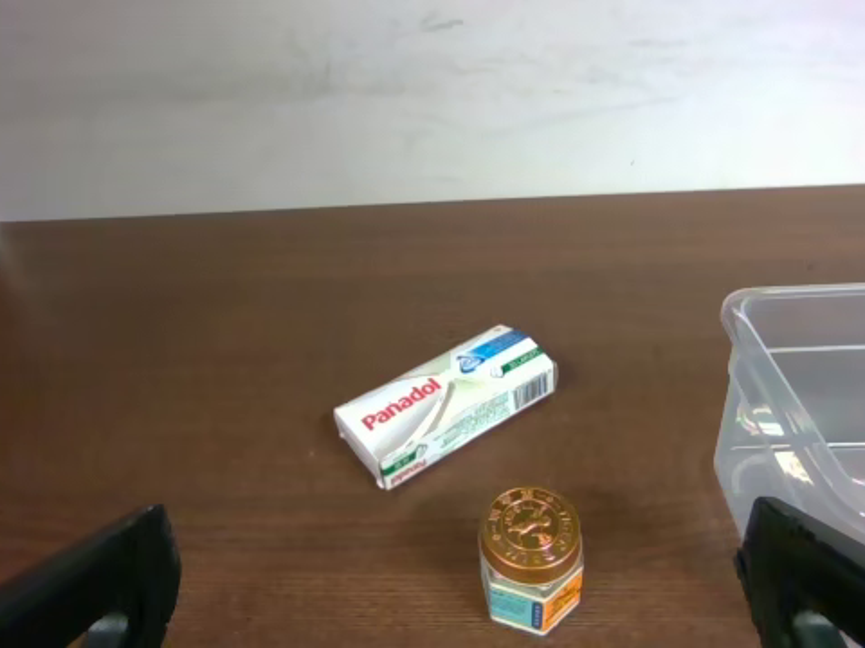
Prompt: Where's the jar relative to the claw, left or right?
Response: right

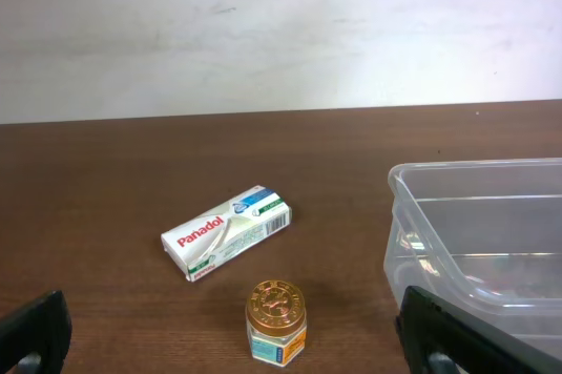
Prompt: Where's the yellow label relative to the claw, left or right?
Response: right

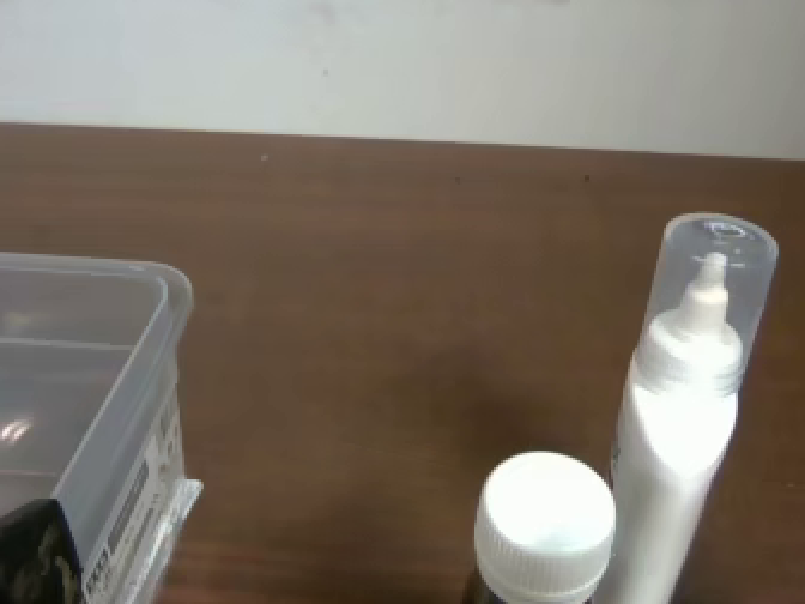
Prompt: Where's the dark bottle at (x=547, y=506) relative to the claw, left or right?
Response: right

